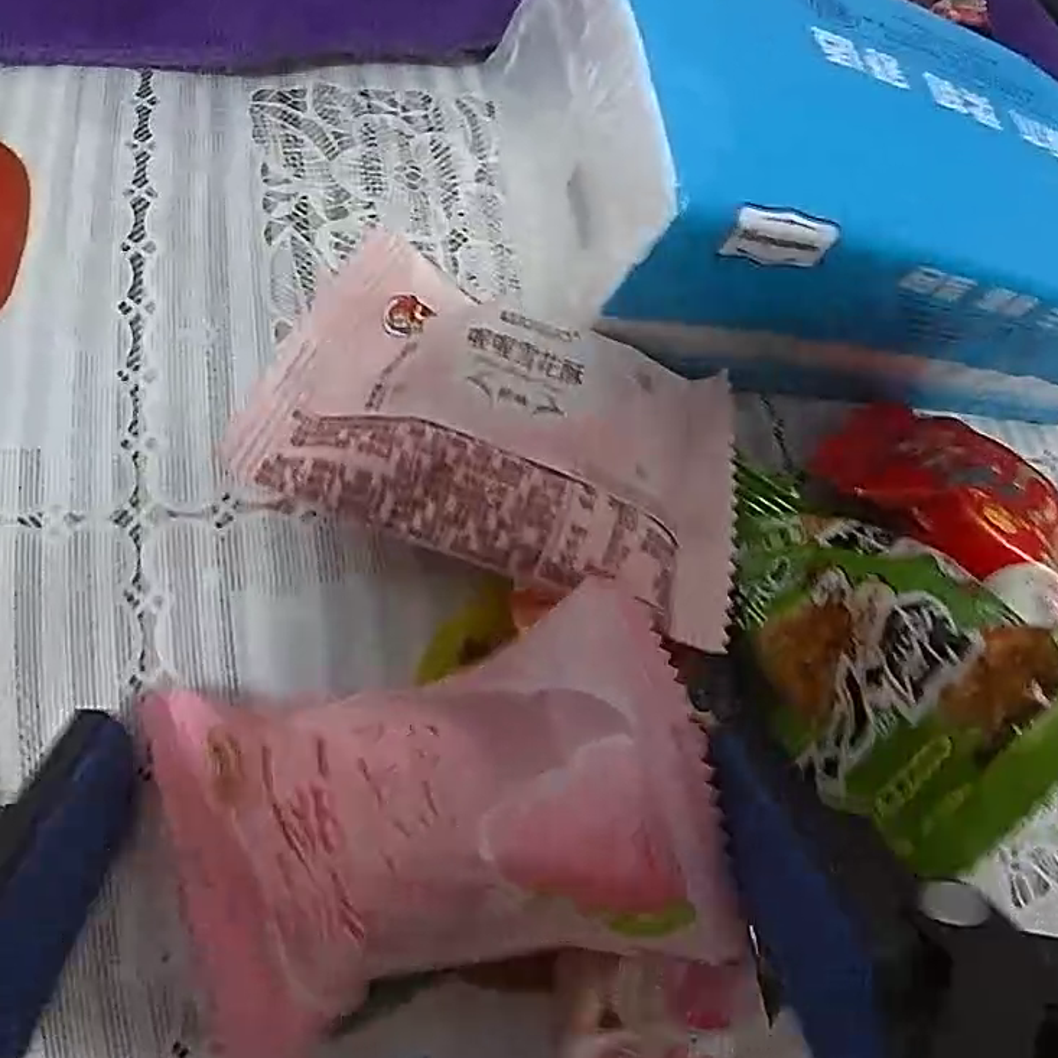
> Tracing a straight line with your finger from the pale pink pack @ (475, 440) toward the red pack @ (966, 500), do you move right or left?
right
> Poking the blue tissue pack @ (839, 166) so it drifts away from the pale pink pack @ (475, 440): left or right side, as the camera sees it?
left
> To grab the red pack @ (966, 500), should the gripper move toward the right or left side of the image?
right
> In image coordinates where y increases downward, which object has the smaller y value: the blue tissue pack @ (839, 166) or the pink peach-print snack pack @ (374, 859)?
the blue tissue pack
